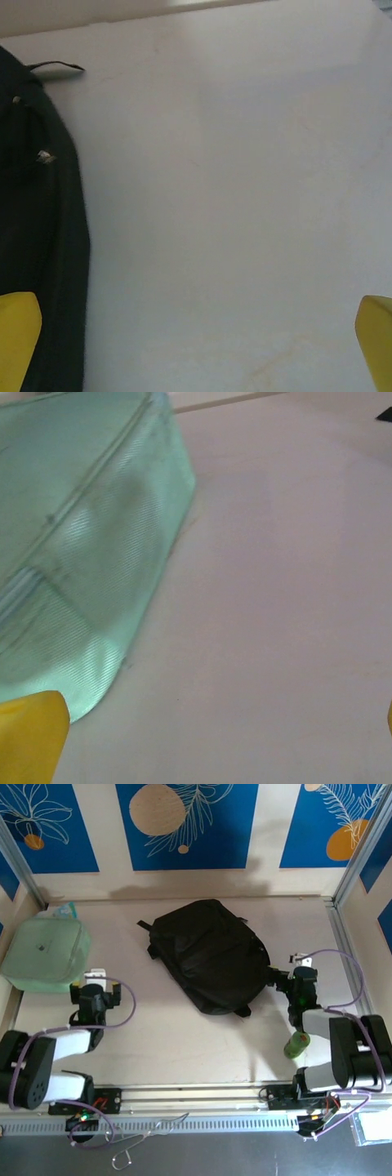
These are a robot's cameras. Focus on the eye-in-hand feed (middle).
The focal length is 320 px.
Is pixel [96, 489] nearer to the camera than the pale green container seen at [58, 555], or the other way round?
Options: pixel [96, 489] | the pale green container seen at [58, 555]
the pale green container seen at [58, 555]
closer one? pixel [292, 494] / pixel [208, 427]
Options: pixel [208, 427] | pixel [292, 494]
pixel [292, 494]
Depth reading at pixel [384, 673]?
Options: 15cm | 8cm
15cm
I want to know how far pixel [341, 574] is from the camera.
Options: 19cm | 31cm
19cm
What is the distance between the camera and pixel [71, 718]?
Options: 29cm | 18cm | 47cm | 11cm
18cm
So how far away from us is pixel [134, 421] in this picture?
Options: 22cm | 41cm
22cm
